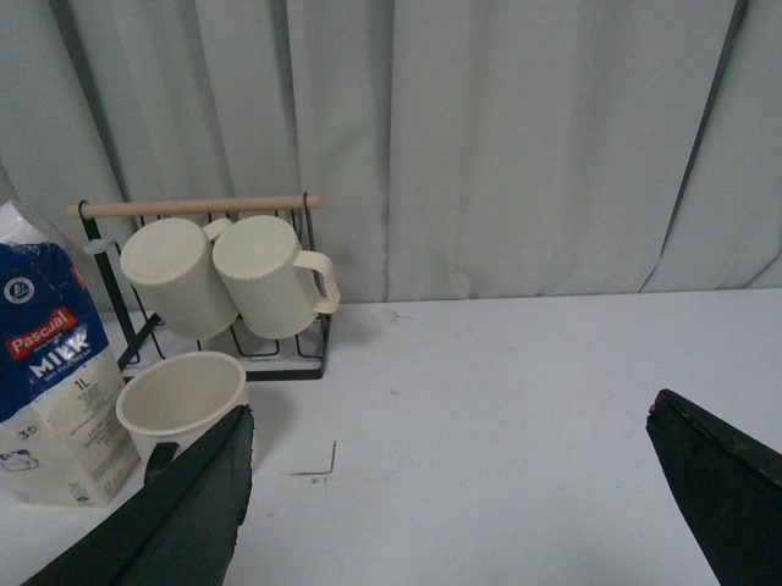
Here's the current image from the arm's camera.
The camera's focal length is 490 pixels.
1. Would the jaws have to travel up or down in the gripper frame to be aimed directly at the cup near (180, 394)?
Down.
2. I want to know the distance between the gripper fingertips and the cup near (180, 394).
About 0.376 m.
